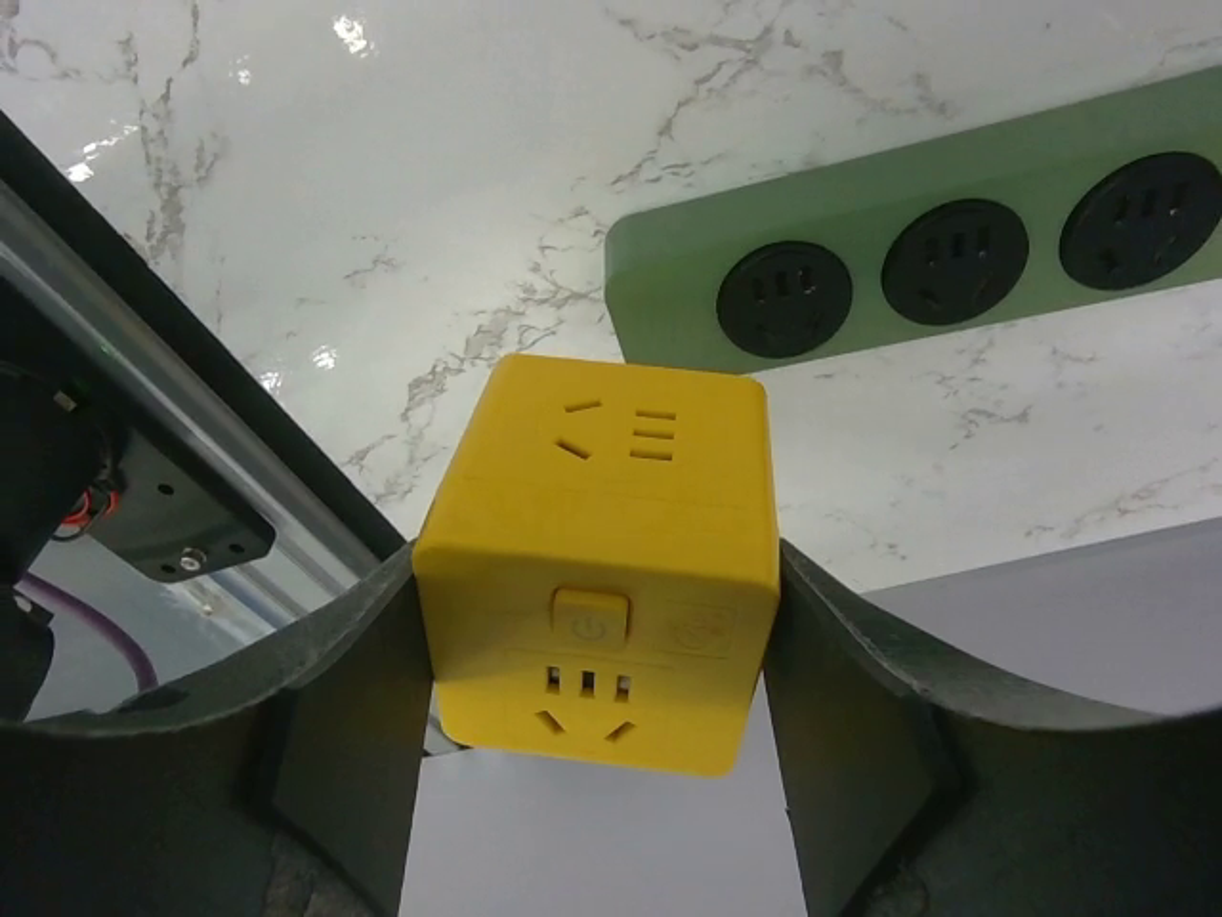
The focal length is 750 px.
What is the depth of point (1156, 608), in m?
0.341
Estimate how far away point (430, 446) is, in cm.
28.9
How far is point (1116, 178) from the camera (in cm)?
17.9
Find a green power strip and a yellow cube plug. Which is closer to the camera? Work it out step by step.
Green power strip: pixel (1045, 163), depth ≈ 18.1 cm
Yellow cube plug: pixel (596, 562), depth ≈ 11.6 cm
Compare the depths: 11.6 < 18.1
Closer to the camera: yellow cube plug
